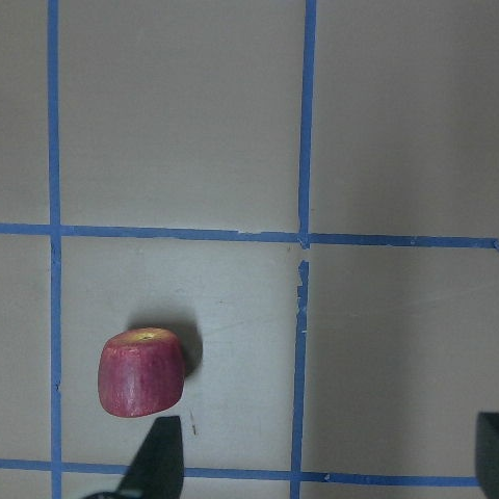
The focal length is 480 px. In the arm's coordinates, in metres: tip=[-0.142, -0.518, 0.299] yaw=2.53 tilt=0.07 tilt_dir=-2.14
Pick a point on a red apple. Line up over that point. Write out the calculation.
Red apple: pixel (141, 372)
Spot straight below the gripper: (305, 297)
Error right in the picture ~ -0.139 m
Error up in the picture ~ -0.052 m
Picture right, in the arm's axes = (cos(yaw), sin(yaw)) = (cos(2.53), sin(2.53)) = (-0.819, 0.574)
Picture up, in the arm's axes = (-sin(yaw), cos(yaw)) = (-0.574, -0.819)
Move = error right * picture right + error up * picture up = -0.139 * (-0.819, 0.574) + (-0.052) * (-0.574, -0.819) = (0.144, -0.037) m
Goal = tip + move = (-0.142, -0.518) + (0.144, -0.037) = (0.002, -0.555) m
Distance to move = sqrt(0.144**2 + (-0.037)**2) = 0.149 m
Lined up already (within 0.02 m)? 0.149 >= 0.02, so no
